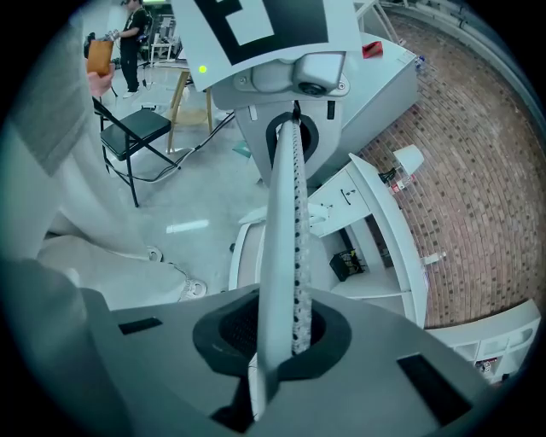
the spot at pixel (330,183) z distance from camera: 81.4 centimetres
lens-to-spot at pixel (179,245) distance: 68.2 centimetres
the spot at pixel (312,105) depth estimate: 7.7 centimetres
closer to camera (the spot at pixel (340,239) vs the spot at pixel (351,204)): the spot at pixel (351,204)
camera depth of the spot at pixel (378,163): 101.8 centimetres
